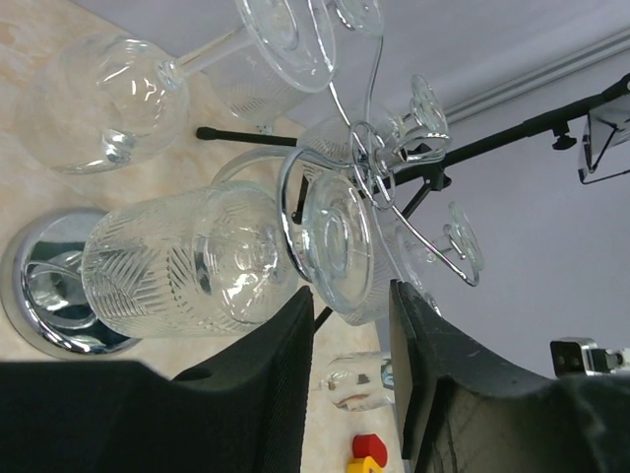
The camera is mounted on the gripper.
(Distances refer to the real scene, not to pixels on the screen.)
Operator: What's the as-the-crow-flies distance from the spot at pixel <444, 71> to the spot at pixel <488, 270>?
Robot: It's about 387 mm.
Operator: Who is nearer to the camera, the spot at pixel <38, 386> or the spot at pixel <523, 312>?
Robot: I'd say the spot at pixel <38, 386>.
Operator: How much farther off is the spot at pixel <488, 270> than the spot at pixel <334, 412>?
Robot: About 132 mm further away.
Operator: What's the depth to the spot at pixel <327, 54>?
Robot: I'd estimate 222 mm.
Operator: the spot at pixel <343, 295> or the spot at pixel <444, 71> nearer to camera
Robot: The closer one is the spot at pixel <343, 295>.
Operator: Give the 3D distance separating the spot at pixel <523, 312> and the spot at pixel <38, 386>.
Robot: Approximately 847 mm.
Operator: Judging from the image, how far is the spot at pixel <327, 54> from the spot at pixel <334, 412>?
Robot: That's roughly 591 mm.
